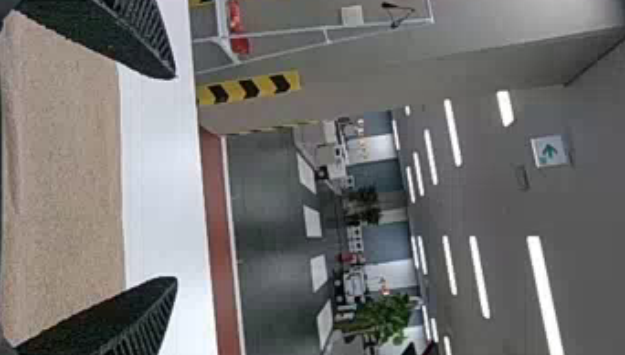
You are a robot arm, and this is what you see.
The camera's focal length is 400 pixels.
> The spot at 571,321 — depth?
3.290 meters
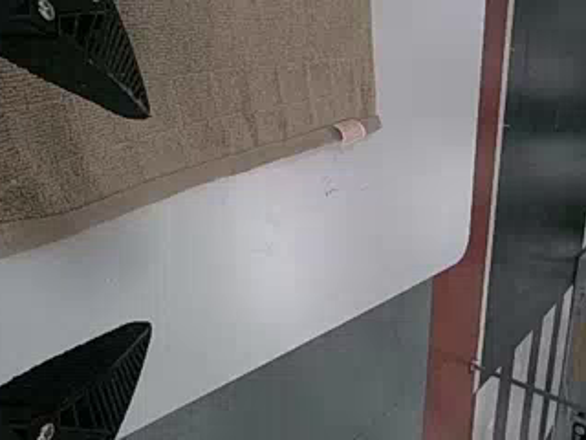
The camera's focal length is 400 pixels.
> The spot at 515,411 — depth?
4.153 meters
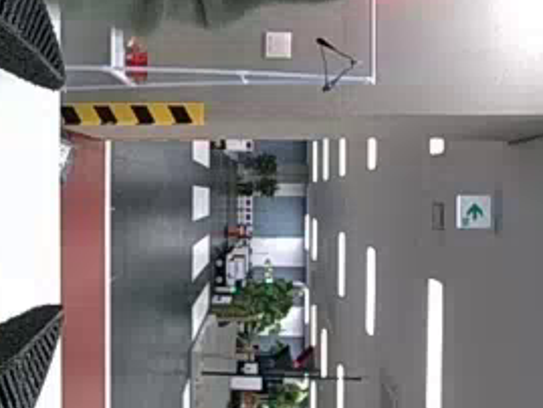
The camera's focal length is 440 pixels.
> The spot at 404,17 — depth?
2.102 meters
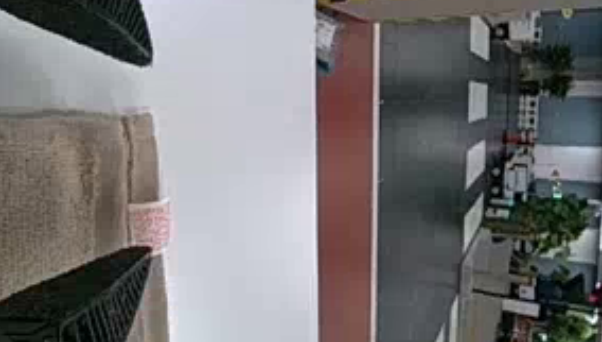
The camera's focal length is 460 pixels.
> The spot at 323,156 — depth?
2.291 meters
